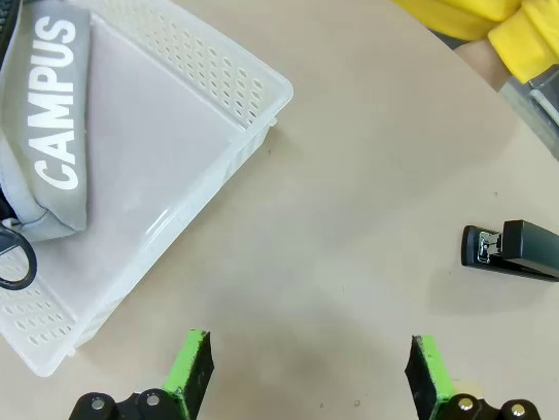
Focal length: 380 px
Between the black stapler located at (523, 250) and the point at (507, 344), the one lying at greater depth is the point at (507, 344).
